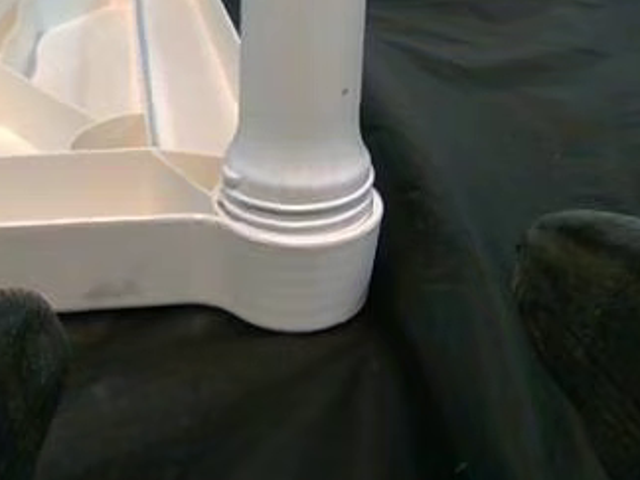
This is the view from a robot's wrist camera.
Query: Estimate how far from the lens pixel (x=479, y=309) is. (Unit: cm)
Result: 23.6 cm, roughly.
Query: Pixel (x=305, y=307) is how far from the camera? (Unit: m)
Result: I'd say 0.234 m.
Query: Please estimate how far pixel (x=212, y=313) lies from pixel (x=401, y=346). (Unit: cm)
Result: I get 5.9 cm.
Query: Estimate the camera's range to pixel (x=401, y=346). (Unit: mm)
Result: About 225 mm from the camera.
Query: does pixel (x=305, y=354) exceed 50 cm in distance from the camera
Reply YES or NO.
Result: NO.
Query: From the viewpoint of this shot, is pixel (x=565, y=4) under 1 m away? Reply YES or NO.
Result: YES.
